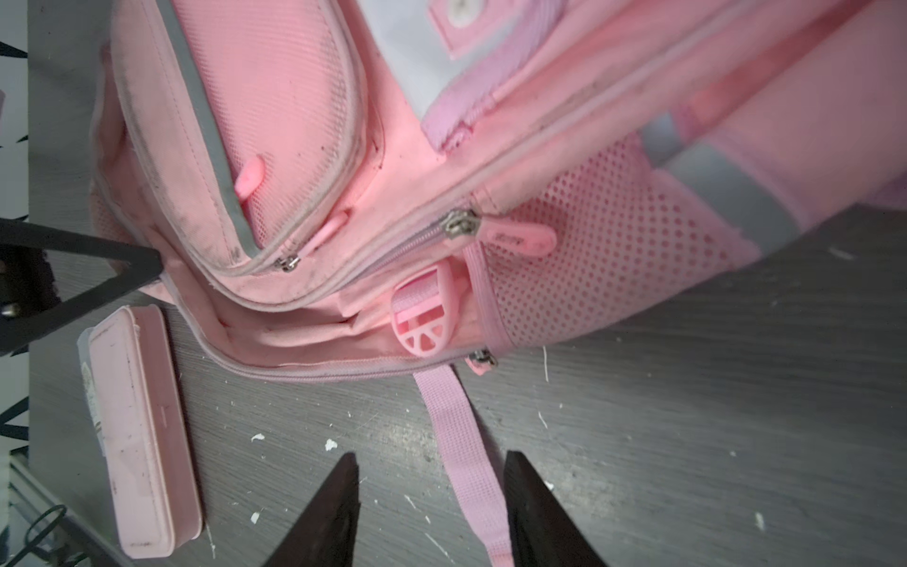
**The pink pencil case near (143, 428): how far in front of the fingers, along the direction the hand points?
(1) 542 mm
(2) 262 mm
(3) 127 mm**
(3)

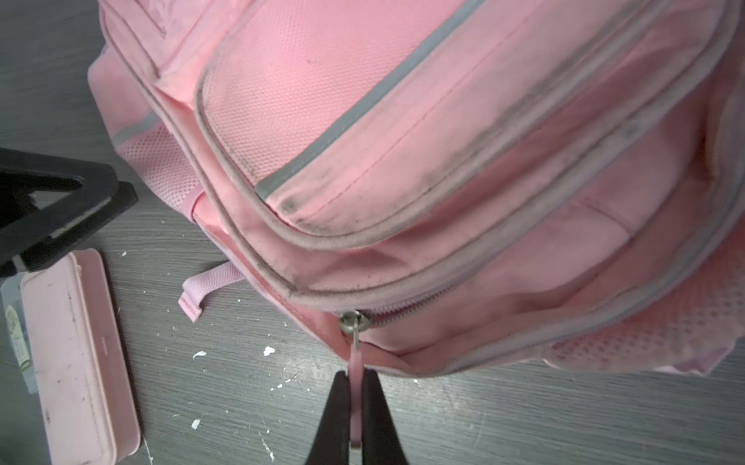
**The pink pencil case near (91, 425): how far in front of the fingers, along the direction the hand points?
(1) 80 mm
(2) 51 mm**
(1)

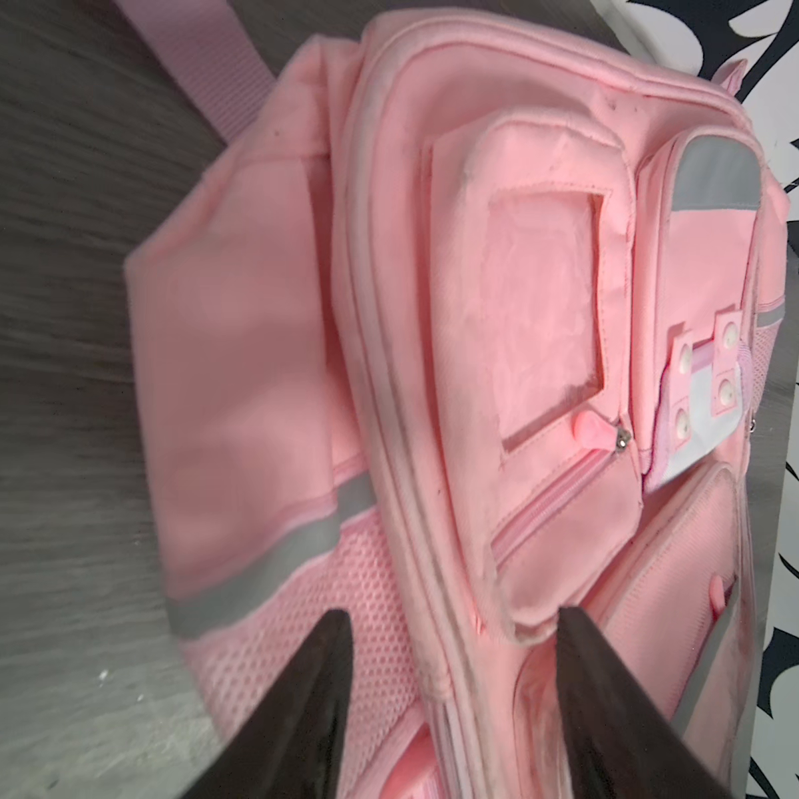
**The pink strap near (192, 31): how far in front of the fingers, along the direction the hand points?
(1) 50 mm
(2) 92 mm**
(2)

